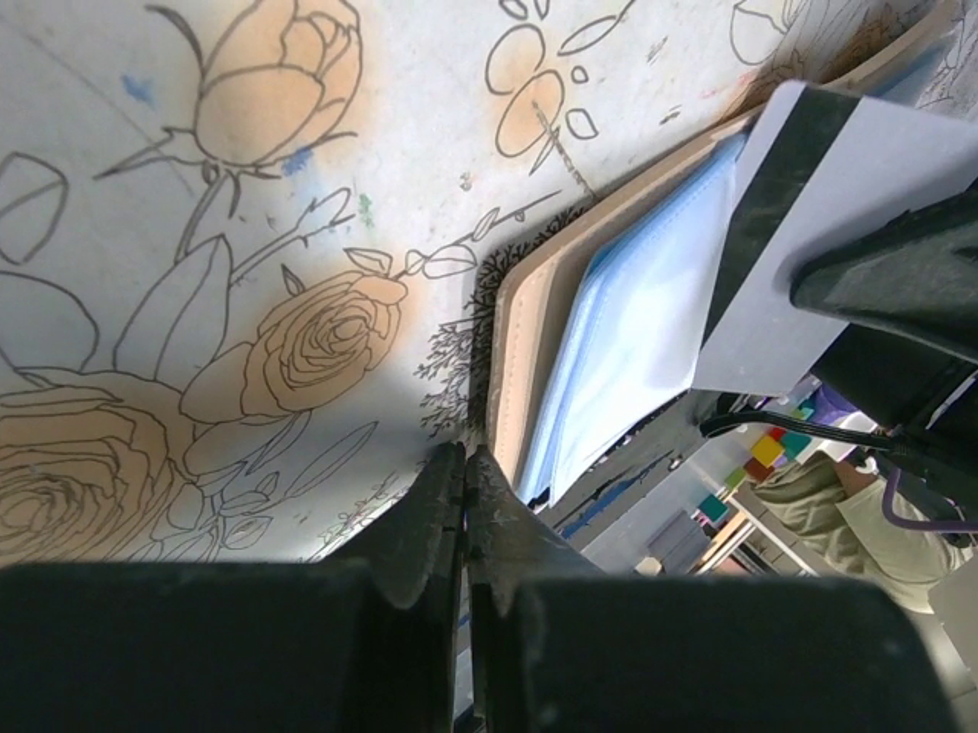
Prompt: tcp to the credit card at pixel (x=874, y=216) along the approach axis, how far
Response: approximately 4.4 centimetres

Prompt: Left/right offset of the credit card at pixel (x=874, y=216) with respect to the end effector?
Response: 9.7 centimetres right

